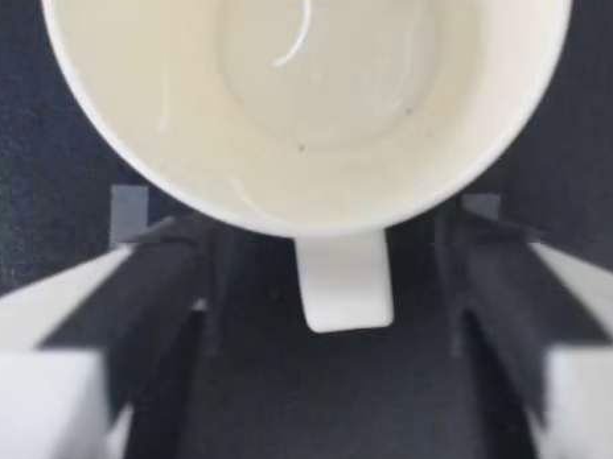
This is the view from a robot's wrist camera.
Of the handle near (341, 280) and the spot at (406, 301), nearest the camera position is the handle near (341, 280).
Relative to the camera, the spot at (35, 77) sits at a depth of 0.22 m.
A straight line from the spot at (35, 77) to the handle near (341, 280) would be 0.11 m long.
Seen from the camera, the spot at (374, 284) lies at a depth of 0.14 m.
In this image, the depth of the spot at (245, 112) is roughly 0.21 m.
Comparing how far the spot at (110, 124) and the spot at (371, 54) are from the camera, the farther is the spot at (371, 54).
